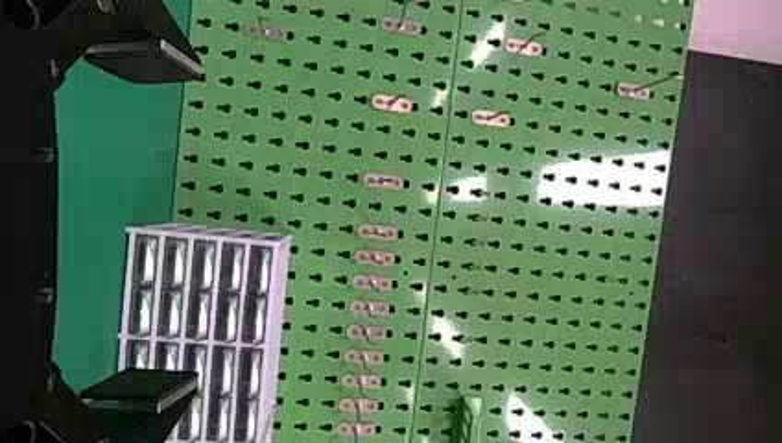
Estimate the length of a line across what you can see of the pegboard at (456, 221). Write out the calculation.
Real size ≈ 95.9 cm
Edges: (189, 221), (661, 221)
Size in the image = 661 - 189 = 472 px
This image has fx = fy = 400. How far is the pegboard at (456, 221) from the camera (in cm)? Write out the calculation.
Distance = focal length * real size / size in the image = 400 * 95.9 / 472 = 81.3 cm
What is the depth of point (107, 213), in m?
0.533
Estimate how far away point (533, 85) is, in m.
0.798
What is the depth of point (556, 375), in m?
0.841
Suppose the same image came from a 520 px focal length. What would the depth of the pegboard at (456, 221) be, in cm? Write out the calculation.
Distance = focal length * real size / size in the image = 520 * 95.9 / 472 = 105.7 cm
